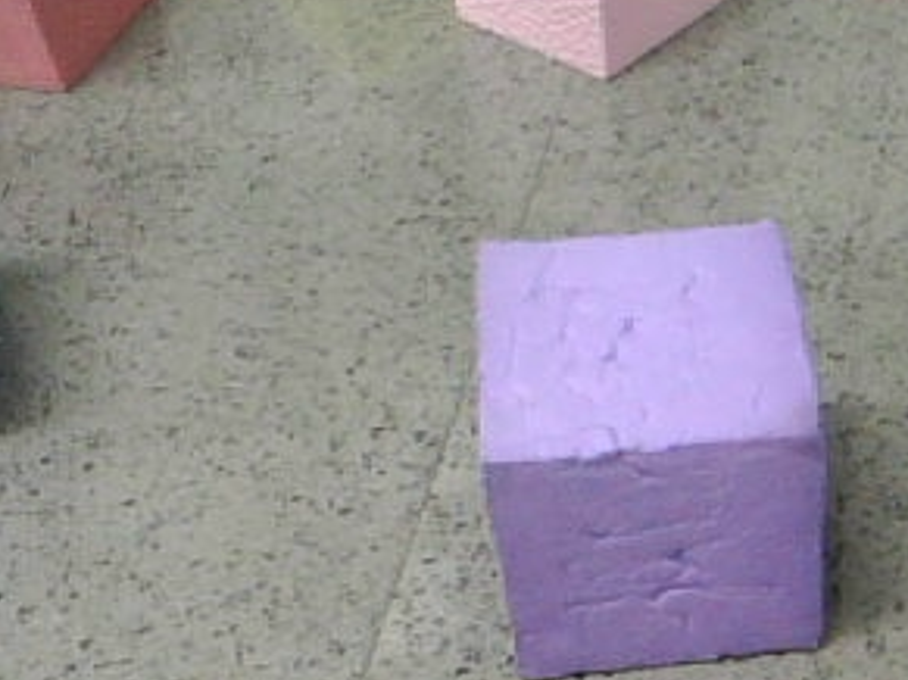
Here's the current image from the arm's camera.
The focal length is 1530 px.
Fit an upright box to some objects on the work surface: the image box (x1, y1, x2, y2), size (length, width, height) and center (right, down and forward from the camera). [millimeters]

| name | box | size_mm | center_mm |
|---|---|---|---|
| purple cube | [477, 221, 830, 680] | [58, 57, 60] | [38, 23, 288] |

